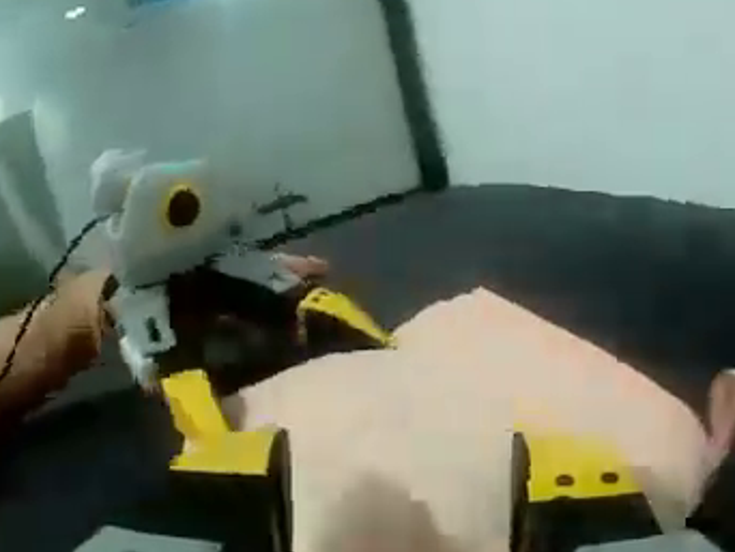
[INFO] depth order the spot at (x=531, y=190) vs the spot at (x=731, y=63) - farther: The spot at (x=531, y=190).
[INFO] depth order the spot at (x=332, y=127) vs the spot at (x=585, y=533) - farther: The spot at (x=332, y=127).
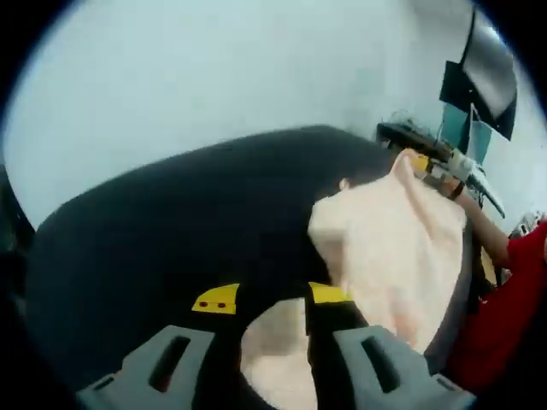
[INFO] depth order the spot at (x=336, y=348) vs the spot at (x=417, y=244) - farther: The spot at (x=417, y=244).
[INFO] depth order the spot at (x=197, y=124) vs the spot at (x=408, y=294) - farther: The spot at (x=197, y=124).
